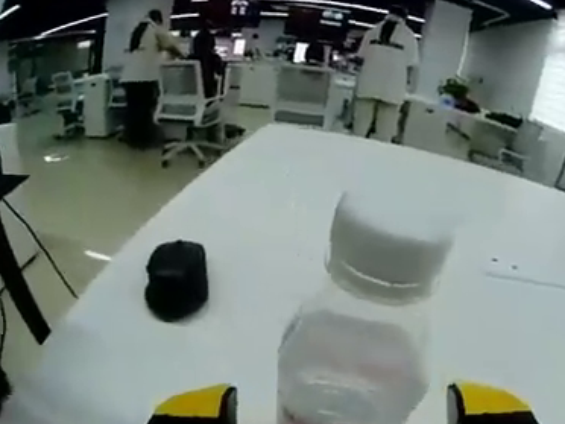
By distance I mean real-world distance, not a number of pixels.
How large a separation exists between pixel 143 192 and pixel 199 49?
1.416 meters

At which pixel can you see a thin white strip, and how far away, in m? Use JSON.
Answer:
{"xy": [544, 277], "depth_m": 0.349}

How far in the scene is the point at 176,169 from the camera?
265.6 cm

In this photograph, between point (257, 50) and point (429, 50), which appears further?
point (429, 50)

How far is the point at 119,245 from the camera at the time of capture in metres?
1.673

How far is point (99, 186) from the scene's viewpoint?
2.333 meters

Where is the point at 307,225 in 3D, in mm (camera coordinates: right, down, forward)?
(33, 18, 424)

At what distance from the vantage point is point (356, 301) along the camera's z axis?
0.269ft

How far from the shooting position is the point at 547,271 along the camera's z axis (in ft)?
1.192

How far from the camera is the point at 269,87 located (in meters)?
4.941

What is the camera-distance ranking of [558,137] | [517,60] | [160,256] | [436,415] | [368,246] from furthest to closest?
[517,60]
[558,137]
[160,256]
[436,415]
[368,246]

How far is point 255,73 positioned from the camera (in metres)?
4.860

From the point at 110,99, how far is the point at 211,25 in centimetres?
134.8

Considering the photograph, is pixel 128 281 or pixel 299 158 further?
pixel 299 158

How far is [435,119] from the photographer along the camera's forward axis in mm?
2855

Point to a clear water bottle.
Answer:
(354, 356)

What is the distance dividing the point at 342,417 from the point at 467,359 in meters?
0.214

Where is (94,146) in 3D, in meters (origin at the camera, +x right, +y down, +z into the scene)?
(-2.176, -0.786, 3.197)

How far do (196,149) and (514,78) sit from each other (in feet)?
16.376
